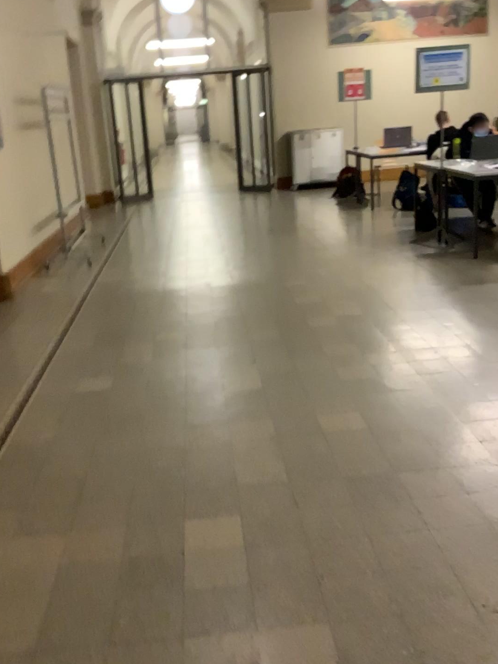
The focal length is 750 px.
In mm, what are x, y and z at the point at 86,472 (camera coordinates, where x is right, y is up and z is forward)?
(-679, -583, 3125)

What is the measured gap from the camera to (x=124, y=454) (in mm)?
3256

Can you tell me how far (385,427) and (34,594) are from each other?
5.35ft

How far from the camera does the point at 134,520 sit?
2.72 m

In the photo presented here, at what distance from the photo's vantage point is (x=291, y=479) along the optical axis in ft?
9.56

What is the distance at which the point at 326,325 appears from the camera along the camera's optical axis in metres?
4.81

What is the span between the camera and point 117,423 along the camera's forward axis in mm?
3599

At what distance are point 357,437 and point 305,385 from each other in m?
0.69

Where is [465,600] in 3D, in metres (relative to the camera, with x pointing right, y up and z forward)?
(0.60, -0.74, 2.14)

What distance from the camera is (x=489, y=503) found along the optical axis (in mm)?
2621

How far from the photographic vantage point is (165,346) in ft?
15.3

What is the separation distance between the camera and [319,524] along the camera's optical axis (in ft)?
8.47

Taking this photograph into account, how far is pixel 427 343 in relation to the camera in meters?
4.31

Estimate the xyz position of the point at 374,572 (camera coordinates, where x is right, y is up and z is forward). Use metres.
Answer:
(0.38, -0.72, 2.30)
